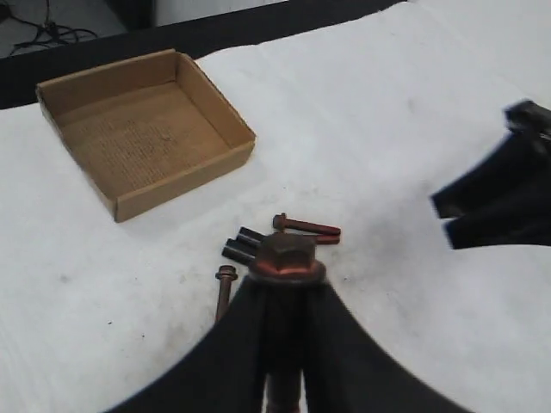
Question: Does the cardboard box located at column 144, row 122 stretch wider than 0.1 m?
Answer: yes

